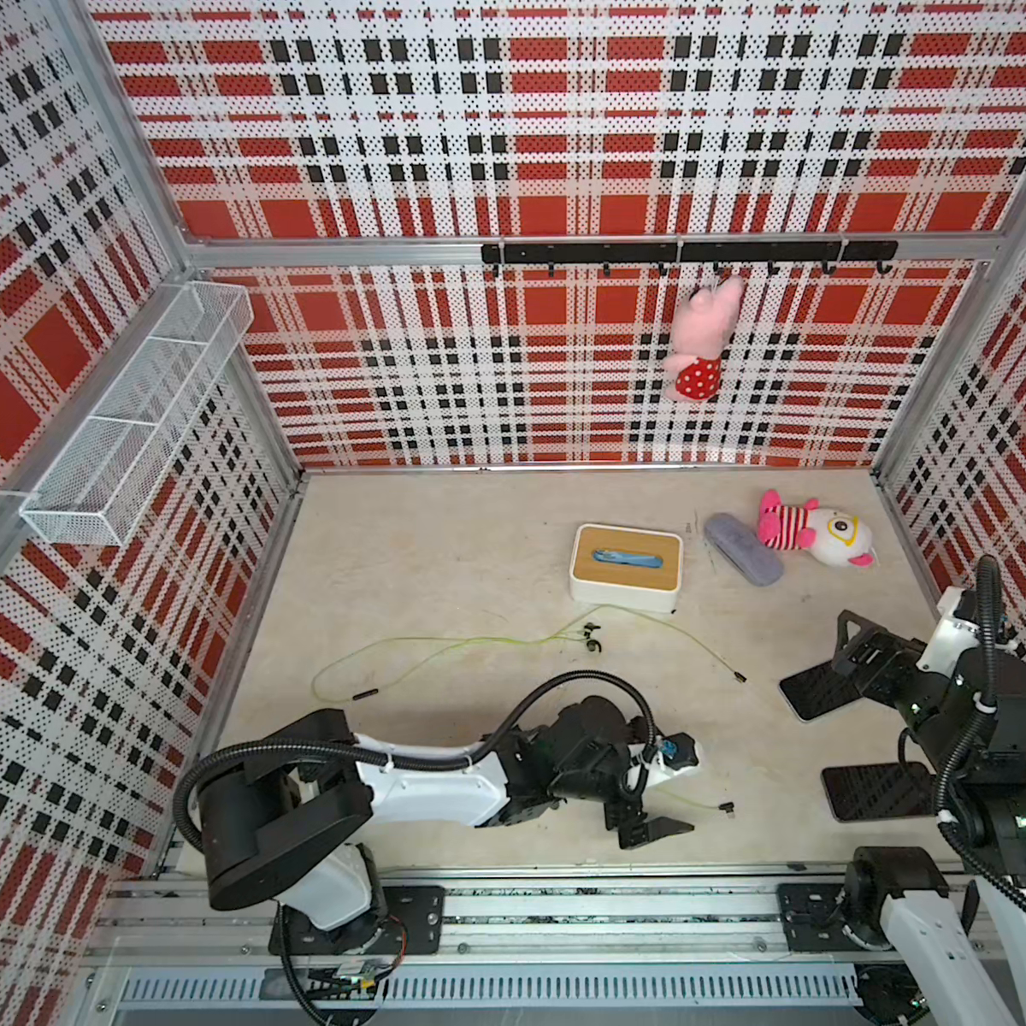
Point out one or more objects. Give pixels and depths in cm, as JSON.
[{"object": "black hook rail", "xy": [660, 256], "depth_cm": 90.2}, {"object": "pink striped plush toy", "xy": [836, 539], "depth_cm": 101.8}, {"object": "pink pig plush hanging", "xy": [704, 320], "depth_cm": 92.6}, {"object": "aluminium base rail", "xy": [209, 951], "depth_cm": 73.2}, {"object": "white wire mesh basket", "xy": [95, 490], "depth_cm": 69.5}, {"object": "white tissue box wooden top", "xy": [641, 569], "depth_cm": 103.7}]
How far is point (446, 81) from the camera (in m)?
0.765
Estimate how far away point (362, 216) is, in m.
0.890
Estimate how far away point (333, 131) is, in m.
0.806
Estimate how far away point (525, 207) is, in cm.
87.9
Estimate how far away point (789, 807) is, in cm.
84.3
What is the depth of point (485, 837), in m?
0.819
